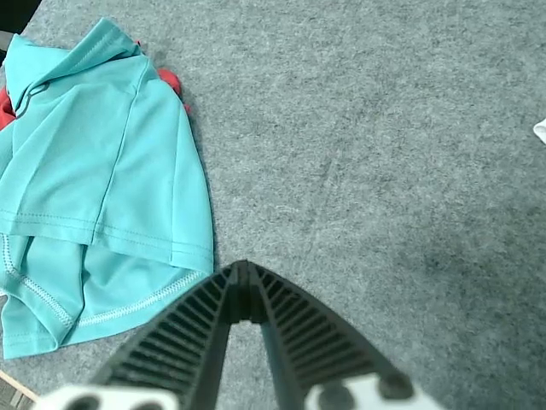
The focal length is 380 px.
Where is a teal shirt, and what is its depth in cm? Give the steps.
Position in the image: (95, 189)
Opposite edges: (95, 25), (110, 335)
Size in the image = √((110 − 95)² + (335 − 25)²) = 310 px
Real size ≈ 23.6 cm
Depth = focal length × real size ÷ size in the image = 380 × 23.6 ÷ 310 = 28.9 cm
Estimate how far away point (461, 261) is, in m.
0.247
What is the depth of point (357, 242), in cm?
26.6
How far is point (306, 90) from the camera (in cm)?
31.0
